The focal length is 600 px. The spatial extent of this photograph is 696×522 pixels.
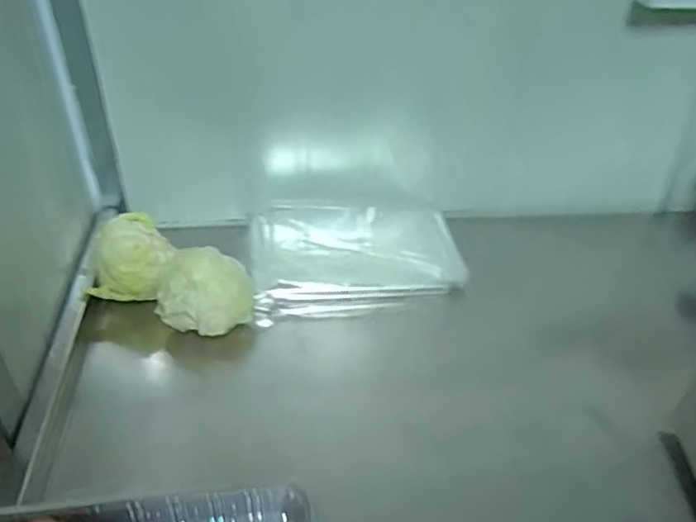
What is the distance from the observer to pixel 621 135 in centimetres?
100.1

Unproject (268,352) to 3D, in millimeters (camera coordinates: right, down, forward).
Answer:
(-158, 181, 1190)

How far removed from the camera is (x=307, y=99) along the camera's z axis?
1.00 m

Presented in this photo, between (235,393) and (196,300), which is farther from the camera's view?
(235,393)

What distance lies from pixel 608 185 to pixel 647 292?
0.21m

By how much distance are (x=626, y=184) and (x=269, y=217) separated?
0.63 metres

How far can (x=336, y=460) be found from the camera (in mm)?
1275

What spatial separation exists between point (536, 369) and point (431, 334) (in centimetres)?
22.2

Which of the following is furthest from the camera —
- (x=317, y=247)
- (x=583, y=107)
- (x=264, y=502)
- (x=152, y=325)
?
(x=583, y=107)

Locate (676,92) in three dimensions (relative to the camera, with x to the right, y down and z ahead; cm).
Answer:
(51.2, -26.2, 93.6)

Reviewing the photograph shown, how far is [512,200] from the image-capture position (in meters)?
1.09

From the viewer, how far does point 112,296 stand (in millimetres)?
723

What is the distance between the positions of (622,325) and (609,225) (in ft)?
0.72

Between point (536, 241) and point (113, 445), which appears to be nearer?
point (536, 241)

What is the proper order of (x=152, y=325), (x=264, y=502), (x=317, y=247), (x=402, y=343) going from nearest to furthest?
(x=264, y=502)
(x=152, y=325)
(x=317, y=247)
(x=402, y=343)

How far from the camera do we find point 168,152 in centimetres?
121.8

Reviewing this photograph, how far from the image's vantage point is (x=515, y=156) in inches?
40.88

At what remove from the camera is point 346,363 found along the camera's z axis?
4.001 feet

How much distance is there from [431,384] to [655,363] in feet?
1.40

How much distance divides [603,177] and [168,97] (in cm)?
78.2

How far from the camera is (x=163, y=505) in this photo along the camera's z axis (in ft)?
1.36

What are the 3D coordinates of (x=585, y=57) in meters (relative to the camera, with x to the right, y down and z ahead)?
(0.358, -0.307, 0.907)
